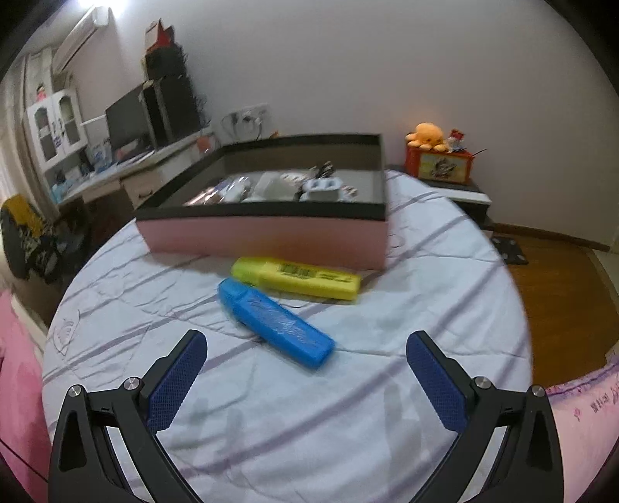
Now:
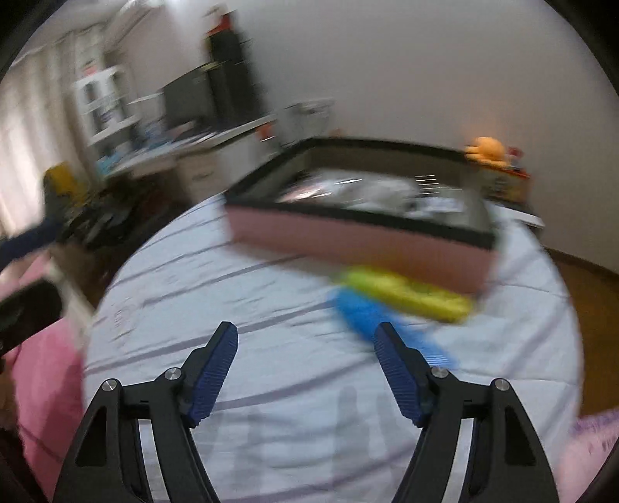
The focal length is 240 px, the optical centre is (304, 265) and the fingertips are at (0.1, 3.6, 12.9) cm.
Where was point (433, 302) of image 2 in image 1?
[316, 282]
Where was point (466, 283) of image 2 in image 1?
[368, 260]
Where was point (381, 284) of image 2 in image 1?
[264, 271]
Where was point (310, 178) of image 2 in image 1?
[219, 183]
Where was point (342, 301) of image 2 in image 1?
[225, 290]
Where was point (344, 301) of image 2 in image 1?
[227, 290]
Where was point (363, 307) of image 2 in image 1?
[241, 294]
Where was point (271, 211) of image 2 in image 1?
[174, 218]
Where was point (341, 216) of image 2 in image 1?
[236, 212]
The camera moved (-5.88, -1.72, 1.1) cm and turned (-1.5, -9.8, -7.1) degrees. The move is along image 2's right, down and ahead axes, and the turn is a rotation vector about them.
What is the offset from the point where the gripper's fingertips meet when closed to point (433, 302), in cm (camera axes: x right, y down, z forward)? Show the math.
Same point in image 1: (316, 282)
Lens distortion: too large to triangulate
Estimated depth ~ 15.7 cm
Right of the camera ~ 9.5 cm
Down from the camera ~ 2.7 cm
From the fingertips = (right, down, depth) - fingertips = (9.5, 2.7, 15.7) - (0.1, 3.6, 12.9) = (9.4, -0.9, 2.8) cm
Between the fingers? no
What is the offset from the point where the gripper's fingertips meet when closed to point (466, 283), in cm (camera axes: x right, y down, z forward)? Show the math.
Same point in image 1: (368, 260)
Lens distortion: too large to triangulate
Estimated depth ~ 16.9 cm
Right of the camera ~ 13.7 cm
Down from the camera ~ 1.6 cm
From the fingertips = (right, down, depth) - fingertips = (13.7, 1.6, 16.9) - (0.1, 3.6, 12.9) = (13.6, -2.0, 4.0) cm
Between the fingers? no
